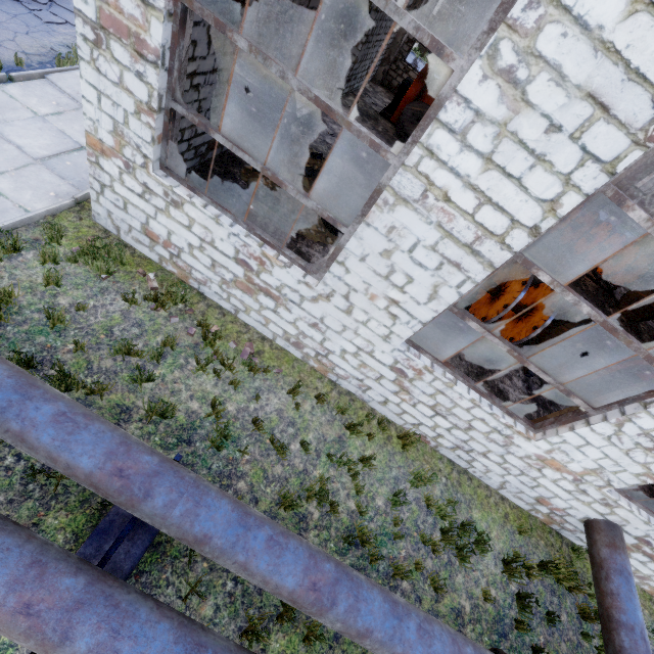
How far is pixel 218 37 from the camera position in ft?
18.0

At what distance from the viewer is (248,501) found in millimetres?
4695

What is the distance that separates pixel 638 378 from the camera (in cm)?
858

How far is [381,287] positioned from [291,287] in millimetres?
1479

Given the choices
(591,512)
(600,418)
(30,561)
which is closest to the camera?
(30,561)

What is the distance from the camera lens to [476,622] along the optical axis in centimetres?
527

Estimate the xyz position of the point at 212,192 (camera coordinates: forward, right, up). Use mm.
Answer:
(7055, -2480, 2899)

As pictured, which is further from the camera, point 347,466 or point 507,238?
point 347,466

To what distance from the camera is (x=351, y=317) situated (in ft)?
17.0

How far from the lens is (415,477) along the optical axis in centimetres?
604

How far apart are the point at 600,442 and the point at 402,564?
11.7ft

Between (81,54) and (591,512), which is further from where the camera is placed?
(591,512)

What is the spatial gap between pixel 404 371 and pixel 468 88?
3.92m

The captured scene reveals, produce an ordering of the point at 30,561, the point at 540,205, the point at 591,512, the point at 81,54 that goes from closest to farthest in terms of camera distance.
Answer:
1. the point at 30,561
2. the point at 540,205
3. the point at 81,54
4. the point at 591,512

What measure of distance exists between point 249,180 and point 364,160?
19.0ft

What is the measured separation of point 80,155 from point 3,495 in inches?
245

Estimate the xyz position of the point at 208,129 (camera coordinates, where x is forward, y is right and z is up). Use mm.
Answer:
(4172, -1506, 2523)

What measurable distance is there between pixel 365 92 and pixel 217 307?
15.3m

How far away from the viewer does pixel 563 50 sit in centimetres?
255

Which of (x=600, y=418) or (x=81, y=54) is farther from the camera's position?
(x=600, y=418)

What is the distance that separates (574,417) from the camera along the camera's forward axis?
199 inches

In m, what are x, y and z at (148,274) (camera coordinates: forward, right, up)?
(5.66, -3.09, 0.91)

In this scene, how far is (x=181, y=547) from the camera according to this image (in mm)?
4086
